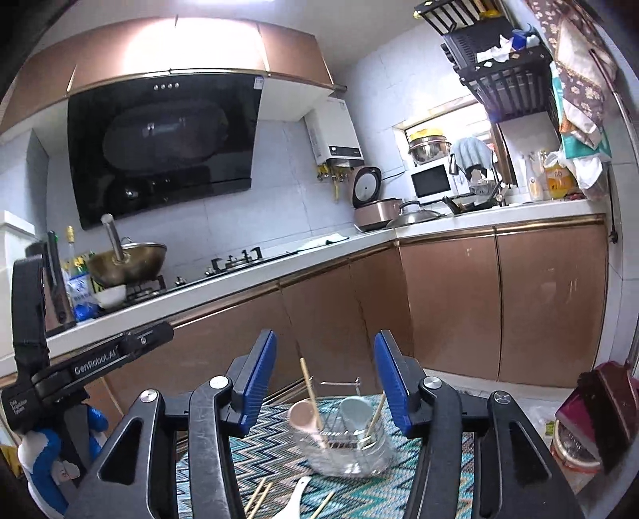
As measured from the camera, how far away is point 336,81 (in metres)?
1.620

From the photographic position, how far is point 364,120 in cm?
157.1

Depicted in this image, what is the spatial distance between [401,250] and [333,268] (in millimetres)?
390

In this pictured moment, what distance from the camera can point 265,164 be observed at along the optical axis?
129.4cm

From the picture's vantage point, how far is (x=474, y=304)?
84.3cm

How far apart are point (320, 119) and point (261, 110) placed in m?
0.397

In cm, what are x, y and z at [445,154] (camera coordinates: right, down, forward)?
(73.1, -71.8, 125.0)

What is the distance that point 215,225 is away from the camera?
1.120 metres

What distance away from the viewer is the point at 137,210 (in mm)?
836

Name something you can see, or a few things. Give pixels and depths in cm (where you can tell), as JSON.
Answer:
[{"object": "holder", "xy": [346, 443], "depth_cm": 28.4}, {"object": "white spoon", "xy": [296, 499]}]

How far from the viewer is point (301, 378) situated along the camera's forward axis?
736 mm

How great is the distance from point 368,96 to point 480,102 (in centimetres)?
101.4

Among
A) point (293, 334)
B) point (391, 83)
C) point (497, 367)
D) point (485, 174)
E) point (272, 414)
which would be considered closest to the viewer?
point (272, 414)

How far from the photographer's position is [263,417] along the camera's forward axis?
0.509 m

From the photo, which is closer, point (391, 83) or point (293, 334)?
point (293, 334)

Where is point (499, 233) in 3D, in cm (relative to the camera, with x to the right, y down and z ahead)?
(60.9, -13.6, 69.7)

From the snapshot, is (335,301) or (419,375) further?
(335,301)

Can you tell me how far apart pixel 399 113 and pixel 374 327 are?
4.588 feet
